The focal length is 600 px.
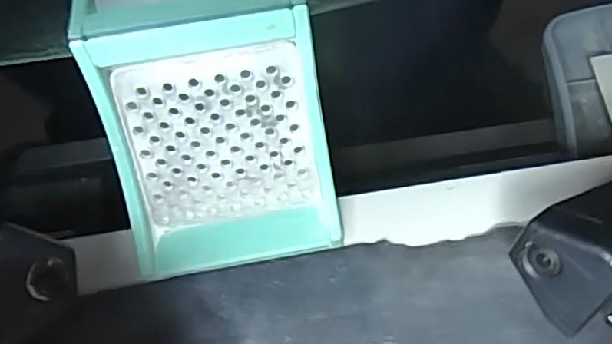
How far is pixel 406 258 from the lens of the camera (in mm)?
224

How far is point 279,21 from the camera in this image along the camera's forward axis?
189 mm

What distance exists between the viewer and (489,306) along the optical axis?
0.699 feet

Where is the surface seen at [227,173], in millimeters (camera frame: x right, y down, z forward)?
(-29, 0, 222)

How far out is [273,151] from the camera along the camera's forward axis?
0.22m

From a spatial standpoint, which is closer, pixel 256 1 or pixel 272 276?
pixel 256 1

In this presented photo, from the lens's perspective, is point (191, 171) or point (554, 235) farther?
point (191, 171)

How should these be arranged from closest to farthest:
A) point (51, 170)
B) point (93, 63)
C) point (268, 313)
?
point (93, 63) < point (268, 313) < point (51, 170)

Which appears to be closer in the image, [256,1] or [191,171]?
[256,1]

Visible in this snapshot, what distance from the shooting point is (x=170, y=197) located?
0.23m

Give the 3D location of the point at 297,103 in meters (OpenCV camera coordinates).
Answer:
(-0.003, -0.025, 0.213)

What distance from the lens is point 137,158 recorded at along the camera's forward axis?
21.6 centimetres

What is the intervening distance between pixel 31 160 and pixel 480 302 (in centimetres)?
28.4

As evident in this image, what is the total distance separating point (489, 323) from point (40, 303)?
14.6 centimetres

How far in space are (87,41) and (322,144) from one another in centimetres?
8.6

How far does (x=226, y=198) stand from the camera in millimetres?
227

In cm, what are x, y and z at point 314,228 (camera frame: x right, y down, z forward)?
(0.3, 2.1, 22.6)

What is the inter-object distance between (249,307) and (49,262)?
7.6 cm

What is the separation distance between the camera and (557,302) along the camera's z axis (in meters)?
0.17

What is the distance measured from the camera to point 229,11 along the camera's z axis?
19.2 cm

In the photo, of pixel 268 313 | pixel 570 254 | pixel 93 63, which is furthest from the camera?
pixel 268 313

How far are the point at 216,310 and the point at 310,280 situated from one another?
0.04 metres

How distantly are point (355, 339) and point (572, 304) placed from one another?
0.254 ft
